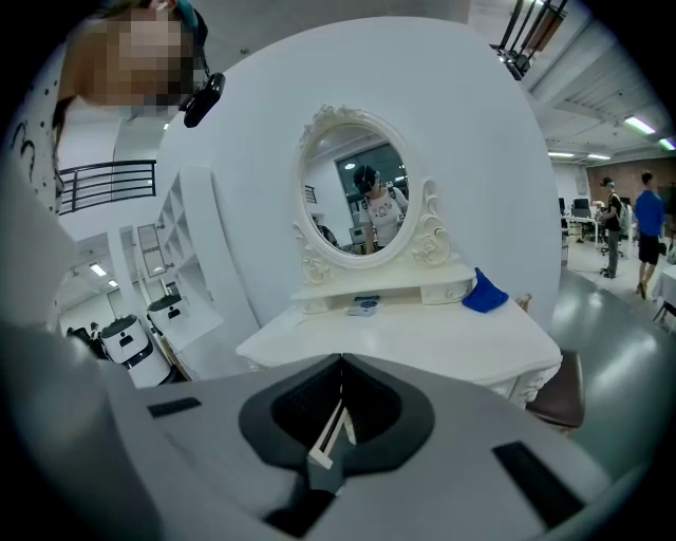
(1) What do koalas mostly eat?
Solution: Koalas mostly eat eucalyptus leaves.
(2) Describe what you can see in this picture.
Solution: A gripper faces an ornate white dressing table with an oval mirror and a blue cloth on it, in a large indoor space with people and desks off to the right.
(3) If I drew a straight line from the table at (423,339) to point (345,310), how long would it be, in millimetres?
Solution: 342 mm
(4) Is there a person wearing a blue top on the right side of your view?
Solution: Yes, there is.
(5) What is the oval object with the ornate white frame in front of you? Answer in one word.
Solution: Mirror
